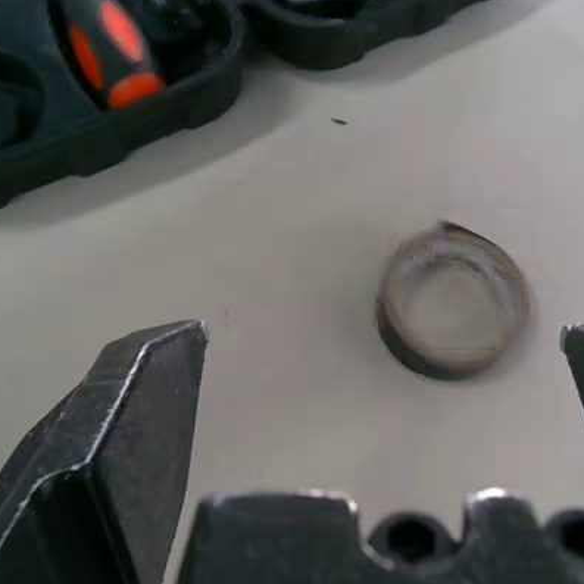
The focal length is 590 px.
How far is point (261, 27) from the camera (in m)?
0.236
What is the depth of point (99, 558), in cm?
6.2
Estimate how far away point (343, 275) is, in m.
0.196
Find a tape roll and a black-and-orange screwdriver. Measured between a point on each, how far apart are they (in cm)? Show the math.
Tape roll: at (444, 249), depth ≈ 20.0 cm
Black-and-orange screwdriver: at (108, 40), depth ≈ 21.1 cm
Gap across the image ≈ 14.3 cm
Depth gap = 21.1 − 20.0 = 1.1 cm
Straight-line distance = √(gap across the image² + depth gap²) = √(14.3² + 1.1²) = 14.3 cm
